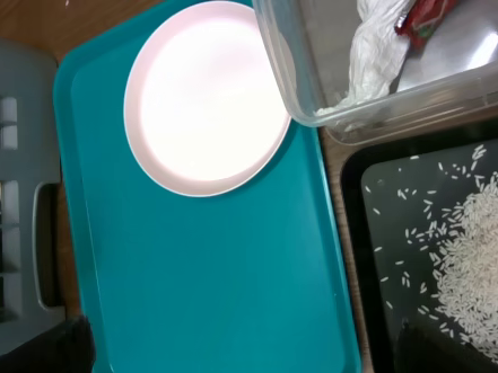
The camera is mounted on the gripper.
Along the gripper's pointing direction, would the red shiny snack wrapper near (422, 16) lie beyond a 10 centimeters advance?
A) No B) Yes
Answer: B
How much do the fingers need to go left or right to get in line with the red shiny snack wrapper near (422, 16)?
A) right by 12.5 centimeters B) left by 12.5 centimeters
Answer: A
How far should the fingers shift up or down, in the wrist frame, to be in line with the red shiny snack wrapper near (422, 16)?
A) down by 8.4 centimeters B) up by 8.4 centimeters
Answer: B
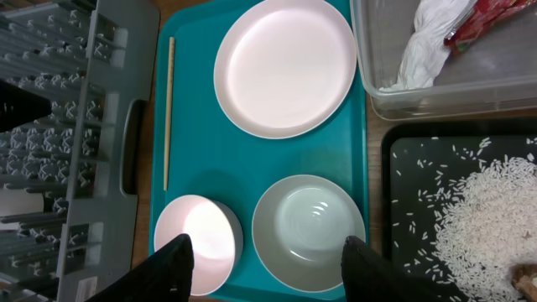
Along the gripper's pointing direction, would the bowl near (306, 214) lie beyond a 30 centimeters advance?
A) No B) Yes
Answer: A
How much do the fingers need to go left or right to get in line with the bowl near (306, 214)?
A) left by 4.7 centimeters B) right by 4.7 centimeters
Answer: B
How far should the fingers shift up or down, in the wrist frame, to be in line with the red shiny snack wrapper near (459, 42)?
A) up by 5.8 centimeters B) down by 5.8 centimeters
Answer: A
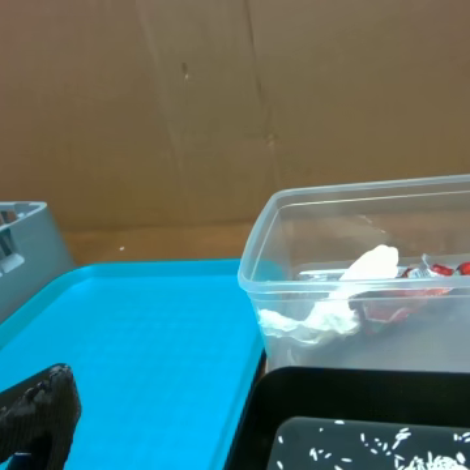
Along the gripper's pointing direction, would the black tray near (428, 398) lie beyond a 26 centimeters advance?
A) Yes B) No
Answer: B
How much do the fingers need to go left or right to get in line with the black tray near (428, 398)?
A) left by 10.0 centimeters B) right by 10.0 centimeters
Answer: B
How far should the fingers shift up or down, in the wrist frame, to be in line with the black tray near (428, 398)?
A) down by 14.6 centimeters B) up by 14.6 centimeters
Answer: A
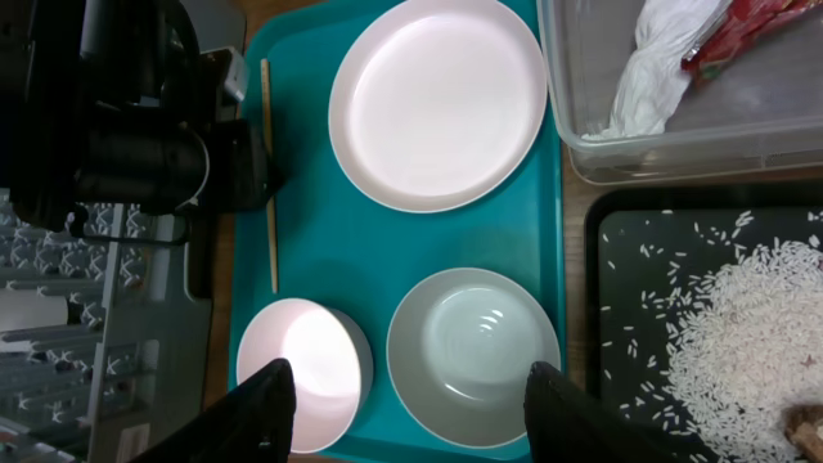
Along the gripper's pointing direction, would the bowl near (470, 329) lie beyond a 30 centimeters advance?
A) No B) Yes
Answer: A
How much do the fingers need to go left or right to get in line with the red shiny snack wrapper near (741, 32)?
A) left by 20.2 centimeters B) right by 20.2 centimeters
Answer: B
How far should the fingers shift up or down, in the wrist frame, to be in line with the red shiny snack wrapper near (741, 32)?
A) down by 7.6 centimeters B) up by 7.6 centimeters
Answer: B
